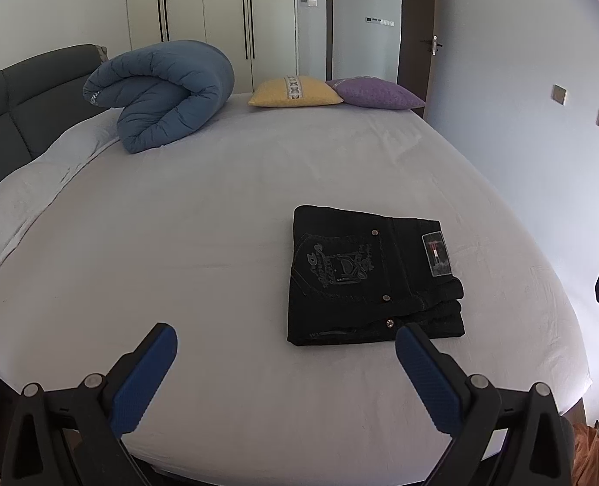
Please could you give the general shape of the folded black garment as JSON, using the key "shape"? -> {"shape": "roughly rectangular"}
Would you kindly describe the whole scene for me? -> The photo shows a bedroom with a large bed covered in a pale sheet, with a folded black garment lying on it. A rolled blue duvet and two cushions, one yellow and one purple, rest toward the far side of the bed. Two dark gripper fingers with blue pads reach in from the bottom, and there are cabinet doors and an open doorway in the background.
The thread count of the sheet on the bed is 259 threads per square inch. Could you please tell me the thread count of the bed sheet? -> 259 threads per square inch
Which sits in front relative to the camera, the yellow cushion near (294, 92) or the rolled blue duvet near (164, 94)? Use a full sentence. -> Of the two, the yellow cushion near (294, 92) and the rolled blue duvet near (164, 94), the one nearest the camera is the rolled blue duvet.
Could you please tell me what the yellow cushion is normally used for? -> It is normally used to support the head or body comfortably while someone rests.
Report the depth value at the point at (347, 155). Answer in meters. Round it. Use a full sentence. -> The distance between the lens and the point at (347, 155) is 0.65 metres.
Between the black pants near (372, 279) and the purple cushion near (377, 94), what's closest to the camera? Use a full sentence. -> In this photo, of the black pants near (372, 279) and the purple cushion near (377, 94), the one closer to the camera is the black pants.
